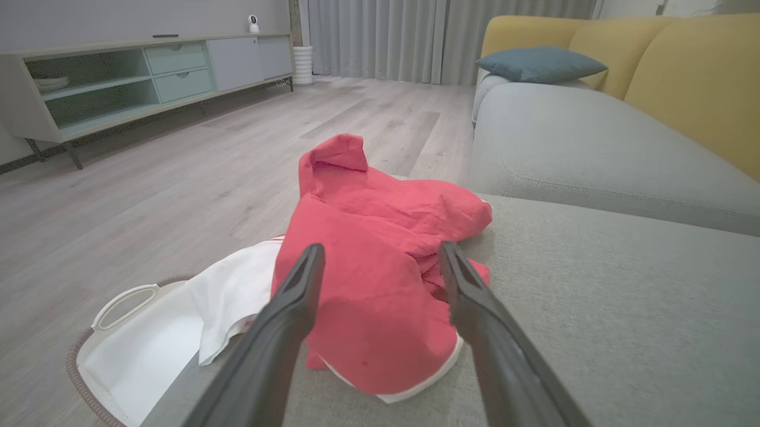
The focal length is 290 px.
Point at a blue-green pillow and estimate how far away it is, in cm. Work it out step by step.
Pixel: (544, 64)
Edges: (477, 64), (602, 64)
Span in the image = 602 - 477 = 125 px
True span ≈ 62.8 cm
Distance from the camera = focal length · true span / span in the image = 290 · 62.8 / 125 = 145.7 cm
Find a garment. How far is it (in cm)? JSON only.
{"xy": [381, 220], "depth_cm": 22.1}
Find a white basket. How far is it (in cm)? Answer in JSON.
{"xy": [130, 354], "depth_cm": 48.4}
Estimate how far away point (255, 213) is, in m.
1.040
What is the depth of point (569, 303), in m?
0.241
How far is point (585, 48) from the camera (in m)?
1.810
